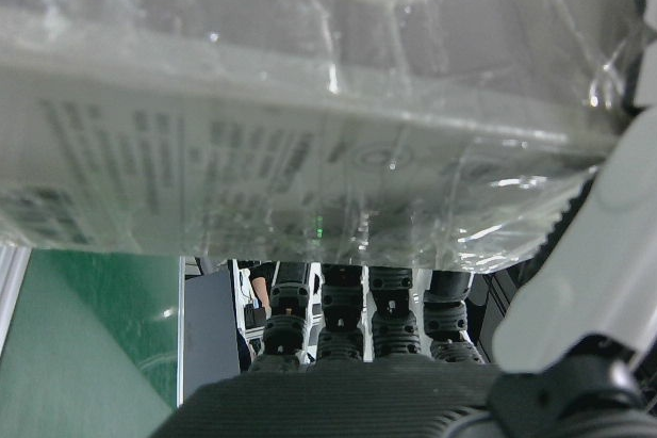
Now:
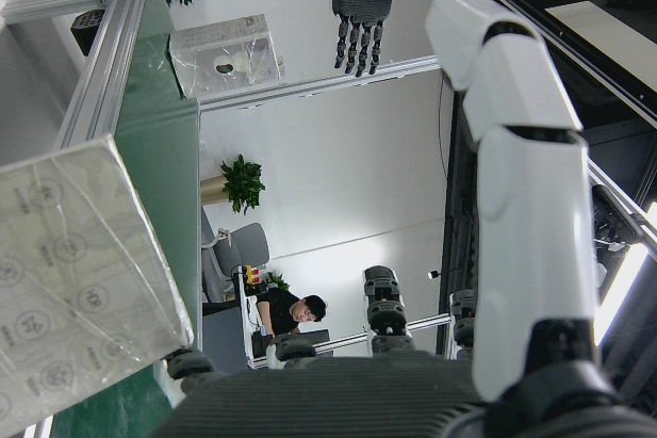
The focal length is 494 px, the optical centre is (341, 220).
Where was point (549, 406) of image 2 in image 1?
on the gripper
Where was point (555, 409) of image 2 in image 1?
on the gripper
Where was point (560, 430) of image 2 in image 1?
on the gripper
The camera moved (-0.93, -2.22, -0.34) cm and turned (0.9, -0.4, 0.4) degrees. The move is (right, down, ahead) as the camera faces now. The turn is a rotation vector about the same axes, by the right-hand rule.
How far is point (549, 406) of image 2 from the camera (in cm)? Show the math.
Same point in image 1: it moves with the camera, so can't triangulate
Depth ≈ 14.9 cm
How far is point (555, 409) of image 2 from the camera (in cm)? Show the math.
Same point in image 1: it moves with the camera, so can't triangulate
Depth ≈ 14.8 cm
